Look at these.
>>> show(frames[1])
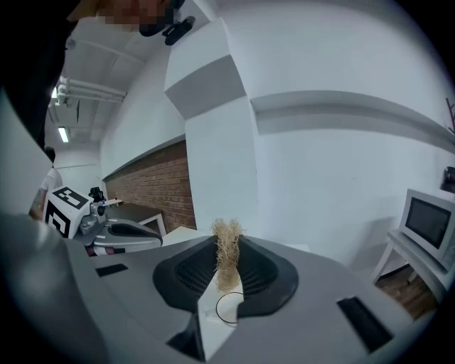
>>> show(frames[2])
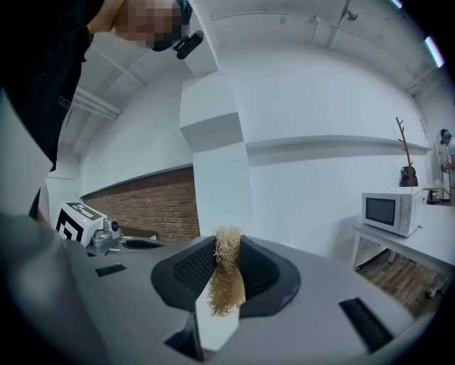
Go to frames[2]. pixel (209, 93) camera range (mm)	618
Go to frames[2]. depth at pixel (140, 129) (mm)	1018
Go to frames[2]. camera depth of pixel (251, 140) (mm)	707
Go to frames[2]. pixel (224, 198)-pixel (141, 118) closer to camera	pixel (224, 198)
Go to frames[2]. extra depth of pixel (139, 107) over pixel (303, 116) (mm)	451
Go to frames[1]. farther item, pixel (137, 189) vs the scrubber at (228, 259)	pixel (137, 189)
